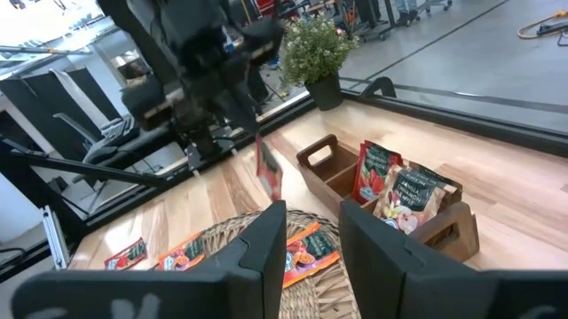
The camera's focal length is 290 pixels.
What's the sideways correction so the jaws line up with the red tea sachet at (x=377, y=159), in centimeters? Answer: 9.9 to the right
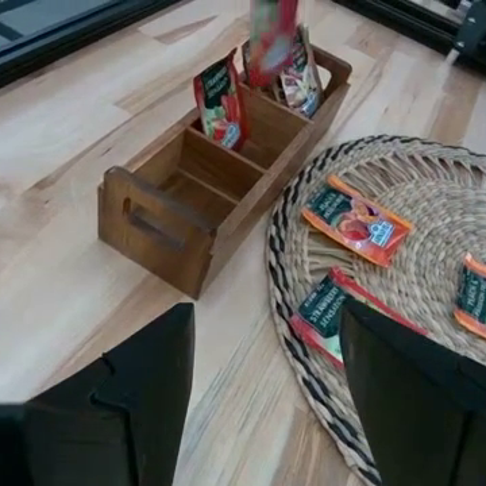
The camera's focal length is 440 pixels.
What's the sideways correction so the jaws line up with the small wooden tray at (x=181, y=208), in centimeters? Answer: 3.7 to the left
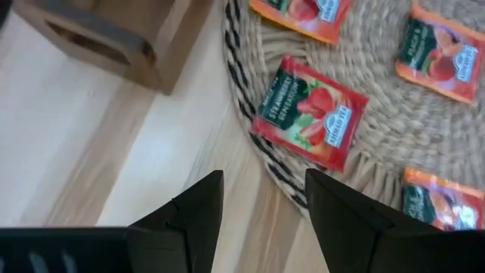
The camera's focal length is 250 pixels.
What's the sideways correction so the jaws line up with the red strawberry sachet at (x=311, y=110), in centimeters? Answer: 4.0 to the right
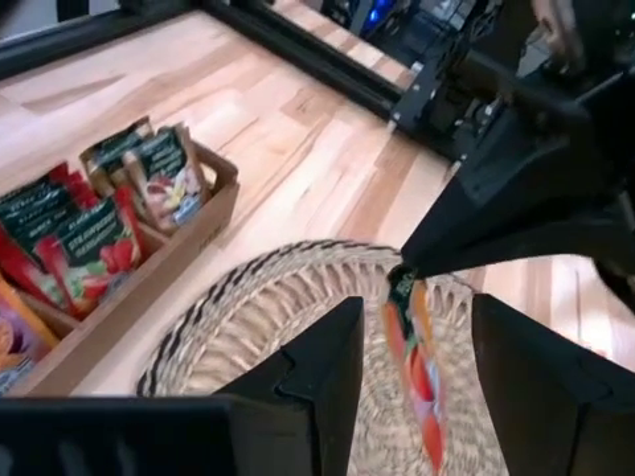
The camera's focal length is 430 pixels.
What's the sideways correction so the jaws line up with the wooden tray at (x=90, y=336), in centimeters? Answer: 17.8 to the left
